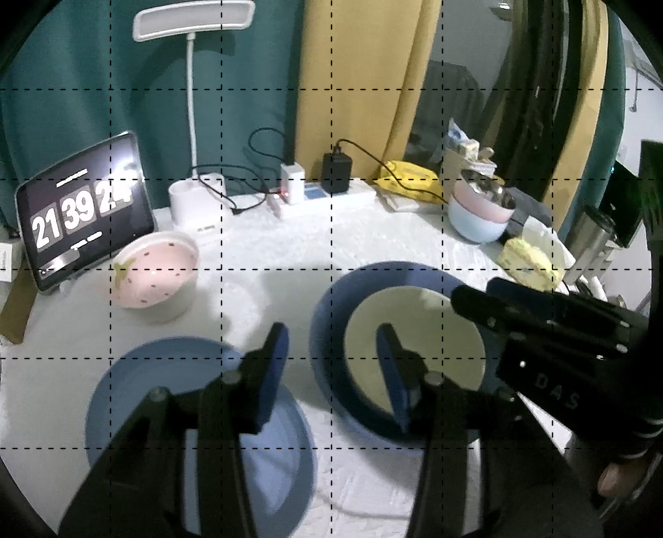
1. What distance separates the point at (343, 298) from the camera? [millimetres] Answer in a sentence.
From the lens, the point at (343, 298) is about 210 mm away.
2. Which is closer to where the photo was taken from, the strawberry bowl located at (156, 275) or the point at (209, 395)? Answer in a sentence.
Comparing how far the strawberry bowl located at (156, 275) and the point at (209, 395) are from the camera, the nearer is the point at (209, 395).
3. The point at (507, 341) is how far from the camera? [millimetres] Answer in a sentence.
The range from the camera to the point at (507, 341) is 74 mm.
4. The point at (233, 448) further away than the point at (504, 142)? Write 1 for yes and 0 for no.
0
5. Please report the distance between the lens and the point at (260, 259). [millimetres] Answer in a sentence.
Seen from the camera, the point at (260, 259) lies at a depth of 334 mm.
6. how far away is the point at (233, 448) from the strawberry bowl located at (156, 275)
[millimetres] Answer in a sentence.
Between the strawberry bowl located at (156, 275) and the point at (233, 448), the distance is 300 mm.
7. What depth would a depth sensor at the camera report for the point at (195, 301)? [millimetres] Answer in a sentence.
The z-distance from the camera to the point at (195, 301) is 269 mm.
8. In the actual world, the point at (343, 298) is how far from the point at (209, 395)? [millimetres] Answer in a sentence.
The 3D distance between the point at (343, 298) and the point at (209, 395) comes to 152 mm.
